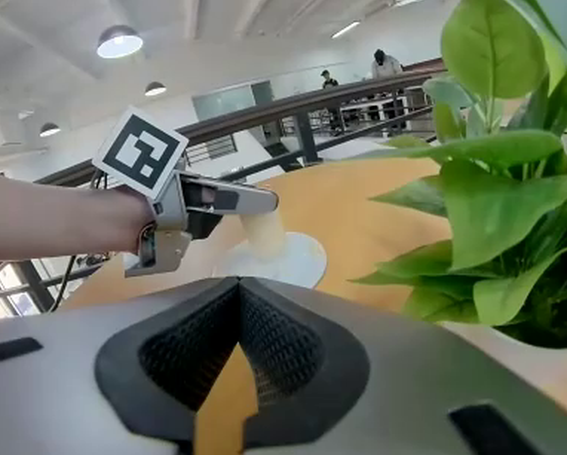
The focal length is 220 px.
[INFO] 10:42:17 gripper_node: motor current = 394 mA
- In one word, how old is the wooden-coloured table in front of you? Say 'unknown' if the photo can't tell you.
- Unknown
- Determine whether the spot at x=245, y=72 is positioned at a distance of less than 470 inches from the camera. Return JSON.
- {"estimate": true}
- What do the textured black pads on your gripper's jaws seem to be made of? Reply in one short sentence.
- They seem to be made of rubber or a similar soft plastic.
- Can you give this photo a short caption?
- Gripper view of a tabletop with a leafy plant
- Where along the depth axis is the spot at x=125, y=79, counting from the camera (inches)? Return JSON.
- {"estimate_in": 159.3}
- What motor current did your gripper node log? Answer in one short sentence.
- The logged motor current was 394 mA.
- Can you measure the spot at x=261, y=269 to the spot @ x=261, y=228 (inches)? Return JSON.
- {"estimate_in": 2.5}
